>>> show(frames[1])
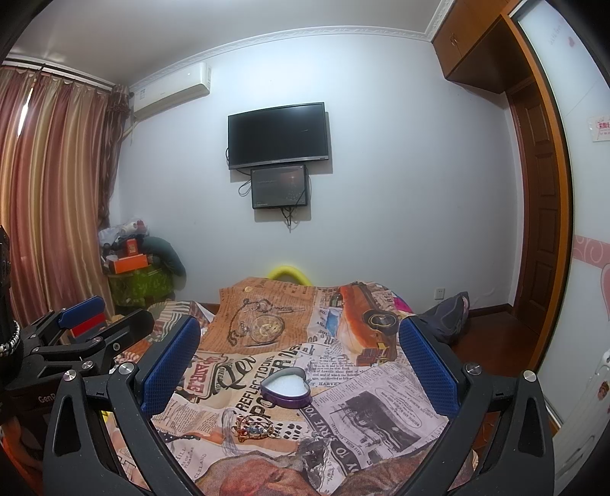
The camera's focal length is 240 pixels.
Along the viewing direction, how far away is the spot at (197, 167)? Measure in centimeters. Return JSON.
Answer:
{"answer_cm": 171}
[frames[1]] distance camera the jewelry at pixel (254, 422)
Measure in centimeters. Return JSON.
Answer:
{"answer_cm": 33}
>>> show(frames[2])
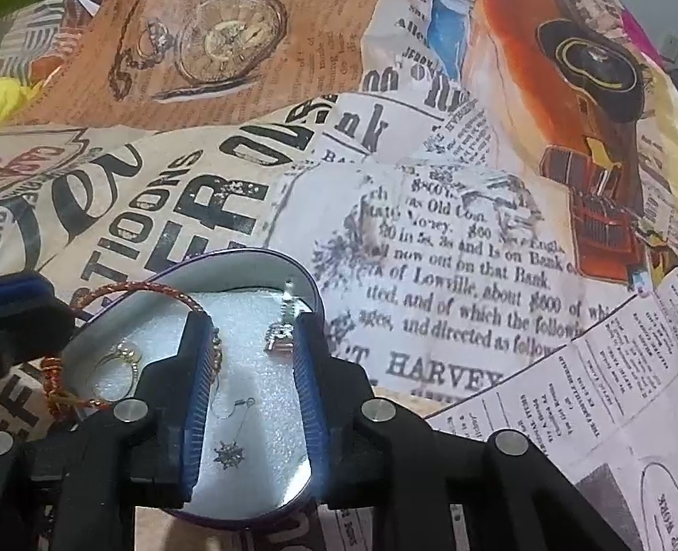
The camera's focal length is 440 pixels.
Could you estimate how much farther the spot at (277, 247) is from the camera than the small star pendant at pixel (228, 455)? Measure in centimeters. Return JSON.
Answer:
{"answer_cm": 6}
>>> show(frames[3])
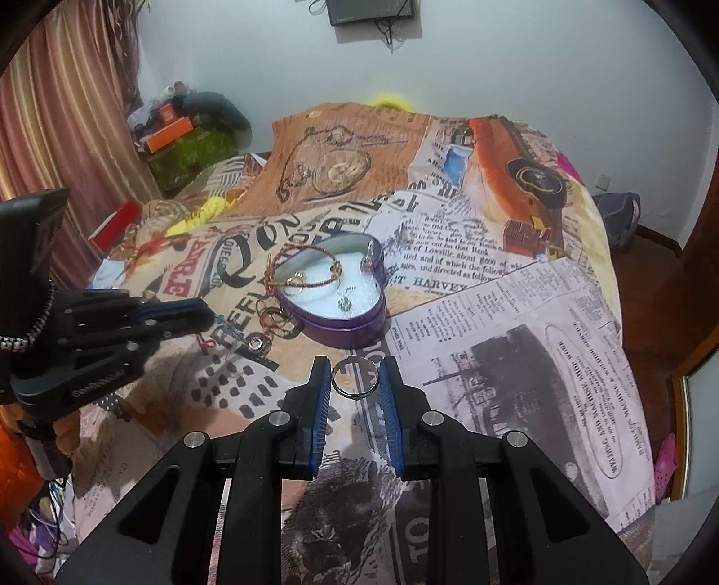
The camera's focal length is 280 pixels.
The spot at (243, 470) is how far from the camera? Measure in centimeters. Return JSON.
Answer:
{"answer_cm": 6}
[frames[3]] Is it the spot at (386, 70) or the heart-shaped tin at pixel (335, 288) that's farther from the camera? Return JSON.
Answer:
{"answer": "spot at (386, 70)"}
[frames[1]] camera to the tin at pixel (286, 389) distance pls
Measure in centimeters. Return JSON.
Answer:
{"answer_cm": 42}
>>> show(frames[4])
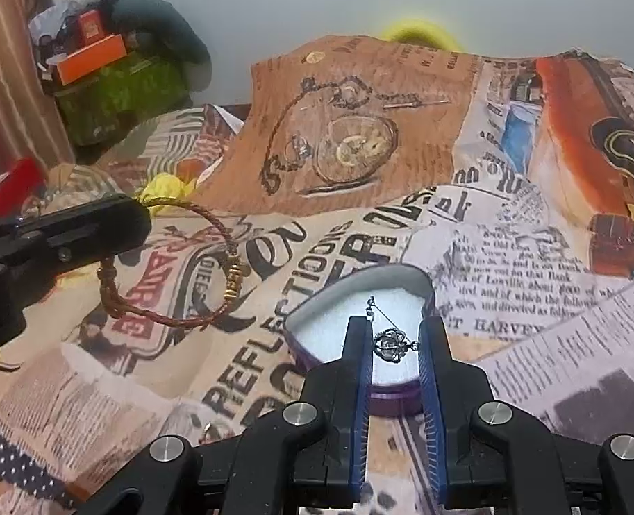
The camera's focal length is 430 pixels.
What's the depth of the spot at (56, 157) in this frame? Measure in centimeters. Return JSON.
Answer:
{"answer_cm": 164}
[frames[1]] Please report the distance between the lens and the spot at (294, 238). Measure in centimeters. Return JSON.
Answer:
{"answer_cm": 171}
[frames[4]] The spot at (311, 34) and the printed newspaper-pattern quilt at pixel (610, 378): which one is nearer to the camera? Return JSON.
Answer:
{"answer": "printed newspaper-pattern quilt at pixel (610, 378)"}
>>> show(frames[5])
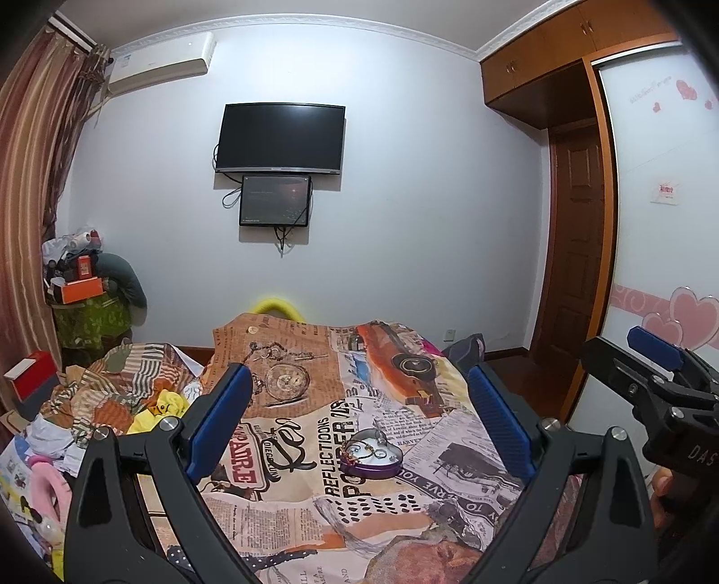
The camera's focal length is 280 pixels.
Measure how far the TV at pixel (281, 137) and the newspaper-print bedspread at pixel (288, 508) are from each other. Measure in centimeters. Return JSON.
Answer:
{"answer_cm": 161}
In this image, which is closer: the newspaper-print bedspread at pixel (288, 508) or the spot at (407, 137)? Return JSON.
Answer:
{"answer": "newspaper-print bedspread at pixel (288, 508)"}
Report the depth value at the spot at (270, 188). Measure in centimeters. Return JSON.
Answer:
{"answer_cm": 140}
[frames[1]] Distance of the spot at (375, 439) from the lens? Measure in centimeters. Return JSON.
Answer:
{"answer_cm": 27}
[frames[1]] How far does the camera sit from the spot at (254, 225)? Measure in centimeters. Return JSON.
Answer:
{"answer_cm": 173}
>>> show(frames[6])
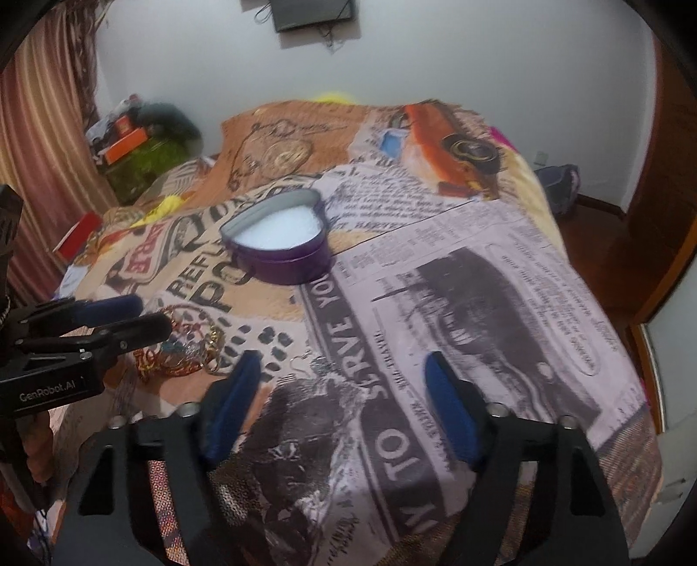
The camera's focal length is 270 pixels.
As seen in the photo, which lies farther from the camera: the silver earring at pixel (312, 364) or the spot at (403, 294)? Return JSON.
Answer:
{"answer": "spot at (403, 294)"}
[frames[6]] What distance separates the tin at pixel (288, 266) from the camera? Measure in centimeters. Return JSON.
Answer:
{"answer_cm": 20}
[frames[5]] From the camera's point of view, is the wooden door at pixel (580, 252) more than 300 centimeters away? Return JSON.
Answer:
{"answer": false}
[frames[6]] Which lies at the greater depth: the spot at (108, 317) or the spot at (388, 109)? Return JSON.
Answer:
{"answer": "spot at (388, 109)"}
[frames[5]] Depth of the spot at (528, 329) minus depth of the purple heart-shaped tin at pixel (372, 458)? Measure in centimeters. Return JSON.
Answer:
{"answer_cm": 172}
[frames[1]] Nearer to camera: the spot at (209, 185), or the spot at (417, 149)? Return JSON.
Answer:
{"answer": "spot at (417, 149)"}
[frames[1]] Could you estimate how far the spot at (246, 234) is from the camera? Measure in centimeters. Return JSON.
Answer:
{"answer_cm": 175}
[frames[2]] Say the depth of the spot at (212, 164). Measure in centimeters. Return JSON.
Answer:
{"answer_cm": 22}
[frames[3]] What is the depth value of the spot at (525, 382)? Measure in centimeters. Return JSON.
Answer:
{"answer_cm": 16}
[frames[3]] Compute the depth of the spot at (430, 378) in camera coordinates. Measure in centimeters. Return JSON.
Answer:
{"answer_cm": 18}
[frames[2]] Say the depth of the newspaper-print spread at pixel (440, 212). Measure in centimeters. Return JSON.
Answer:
{"answer_cm": 21}
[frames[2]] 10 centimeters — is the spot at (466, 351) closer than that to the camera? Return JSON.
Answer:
{"answer": false}
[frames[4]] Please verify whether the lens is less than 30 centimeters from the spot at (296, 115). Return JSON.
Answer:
{"answer": false}
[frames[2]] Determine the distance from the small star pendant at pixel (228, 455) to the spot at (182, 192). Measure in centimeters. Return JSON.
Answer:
{"answer_cm": 13}
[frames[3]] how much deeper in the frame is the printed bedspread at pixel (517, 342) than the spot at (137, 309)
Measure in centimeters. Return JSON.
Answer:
{"answer_cm": 3}
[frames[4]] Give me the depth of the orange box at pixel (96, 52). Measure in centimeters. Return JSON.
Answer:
{"answer_cm": 131}
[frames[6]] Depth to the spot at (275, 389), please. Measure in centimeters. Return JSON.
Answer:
{"answer_cm": 14}
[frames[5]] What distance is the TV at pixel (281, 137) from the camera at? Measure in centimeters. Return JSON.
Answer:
{"answer_cm": 135}
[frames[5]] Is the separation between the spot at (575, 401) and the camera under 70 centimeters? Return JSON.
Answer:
{"answer": false}
